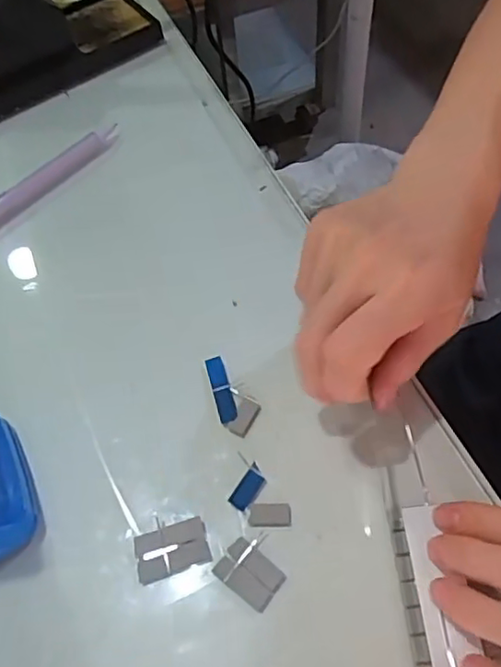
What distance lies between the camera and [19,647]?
10.61 inches

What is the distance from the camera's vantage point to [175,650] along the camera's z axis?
10.33 inches

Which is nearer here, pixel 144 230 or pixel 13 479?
pixel 13 479

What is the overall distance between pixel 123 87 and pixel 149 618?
374 mm

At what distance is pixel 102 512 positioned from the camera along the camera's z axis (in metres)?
0.294

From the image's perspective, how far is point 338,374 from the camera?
0.250m

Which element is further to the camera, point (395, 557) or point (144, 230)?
point (144, 230)

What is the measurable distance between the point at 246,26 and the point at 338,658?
4.135 ft

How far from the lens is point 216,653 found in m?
0.261

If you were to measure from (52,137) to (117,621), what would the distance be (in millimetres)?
330

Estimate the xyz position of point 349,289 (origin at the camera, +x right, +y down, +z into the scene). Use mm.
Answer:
(43, -19, 259)

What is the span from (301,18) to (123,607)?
4.276 feet

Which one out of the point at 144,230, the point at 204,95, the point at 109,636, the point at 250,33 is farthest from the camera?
the point at 250,33

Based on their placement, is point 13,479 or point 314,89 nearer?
point 13,479

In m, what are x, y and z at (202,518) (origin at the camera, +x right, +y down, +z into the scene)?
(-0.023, 0.087, 0.289)

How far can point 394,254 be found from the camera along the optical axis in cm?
25.7

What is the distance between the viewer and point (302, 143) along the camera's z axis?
1597 millimetres

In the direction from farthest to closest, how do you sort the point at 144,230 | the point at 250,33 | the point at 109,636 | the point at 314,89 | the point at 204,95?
the point at 314,89
the point at 250,33
the point at 204,95
the point at 144,230
the point at 109,636

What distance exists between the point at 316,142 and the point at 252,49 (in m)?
0.360

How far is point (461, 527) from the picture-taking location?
26.5cm

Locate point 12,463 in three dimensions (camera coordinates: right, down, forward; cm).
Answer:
(-11.4, 6.2, 29.5)

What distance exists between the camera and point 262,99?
1.451m

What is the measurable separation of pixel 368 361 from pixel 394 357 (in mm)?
14
